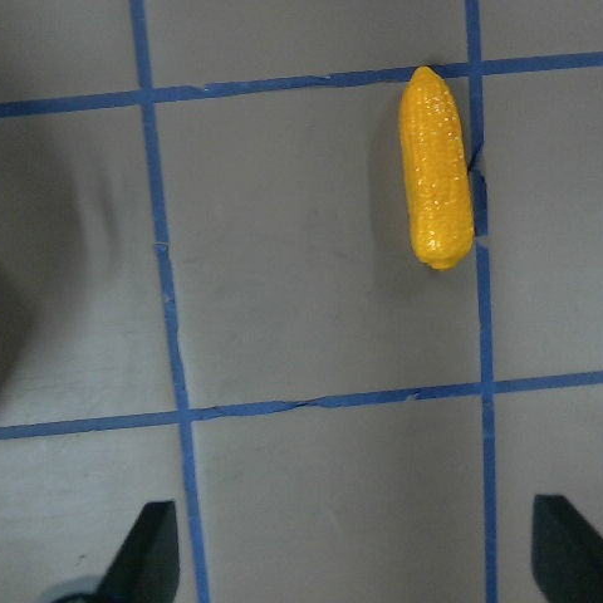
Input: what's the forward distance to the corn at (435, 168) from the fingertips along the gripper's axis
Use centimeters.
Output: 24.0 centimeters.
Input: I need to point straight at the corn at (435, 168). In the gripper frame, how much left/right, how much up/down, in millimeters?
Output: Right by 72 millimeters, up by 125 millimeters.
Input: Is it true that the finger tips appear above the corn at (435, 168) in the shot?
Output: No.
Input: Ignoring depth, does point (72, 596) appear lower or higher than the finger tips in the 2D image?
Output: Lower.
